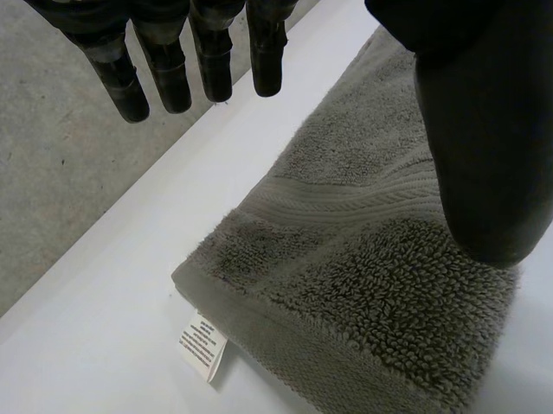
(1) Out of the surface at [126, 246] and the white care label at [203, 346], which is closer in?
Solution: white care label at [203, 346]
(2) Which one is farther, camera-wise: the surface at [136, 186] or the surface at [166, 313]?
Solution: surface at [136, 186]
(3) What is the direct line distance between the white care label at [203, 346] and the surface at [22, 162], in mm?
Solution: 490
(4) Tell me if the surface at [155, 117] is nearer to the camera than 280 millimetres. Answer yes or no.
Solution: No.
(5) Under 200 millimetres from the camera, the surface at [48, 106]? Answer yes or no.
Solution: No.
(6) distance camera the surface at [22, 162]
Give it in mm.
Solution: 502
(7) Give an estimate of the distance between the surface at [126, 246] and the surface at [202, 131]. Give it in mm.
Solution: 241
